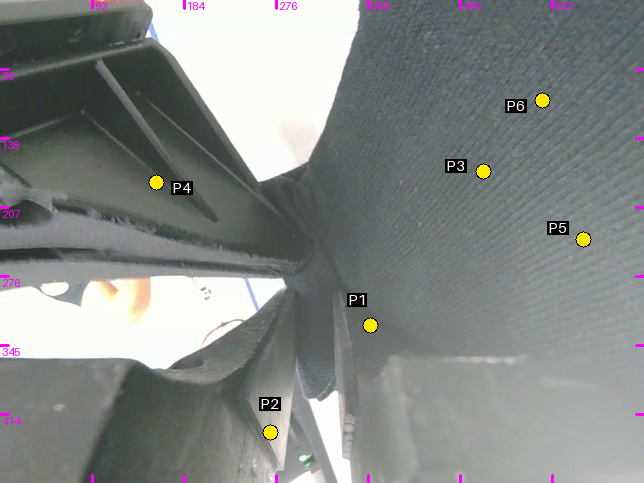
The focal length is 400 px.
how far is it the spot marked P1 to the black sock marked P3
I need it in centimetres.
5 cm.
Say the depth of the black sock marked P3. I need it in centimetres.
7 cm.
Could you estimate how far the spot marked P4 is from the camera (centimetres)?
11 cm.
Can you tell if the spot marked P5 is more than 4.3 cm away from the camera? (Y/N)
Y.
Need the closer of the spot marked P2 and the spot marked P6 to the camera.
The spot marked P6.
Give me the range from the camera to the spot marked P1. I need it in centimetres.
10 cm.
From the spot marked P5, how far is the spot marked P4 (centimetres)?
10 cm.
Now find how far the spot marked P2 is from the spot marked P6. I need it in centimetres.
9 cm.
